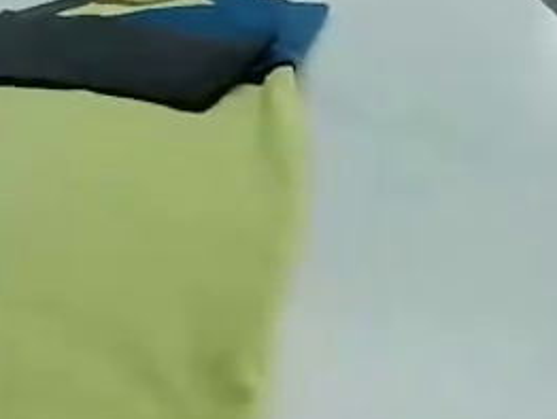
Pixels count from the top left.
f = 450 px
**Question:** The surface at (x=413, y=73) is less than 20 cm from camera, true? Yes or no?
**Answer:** No.

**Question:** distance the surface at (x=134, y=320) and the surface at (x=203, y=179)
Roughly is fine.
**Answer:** 8 cm.

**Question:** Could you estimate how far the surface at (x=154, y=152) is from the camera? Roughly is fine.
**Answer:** 21 cm.

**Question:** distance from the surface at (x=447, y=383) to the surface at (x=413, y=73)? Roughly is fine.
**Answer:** 22 cm.

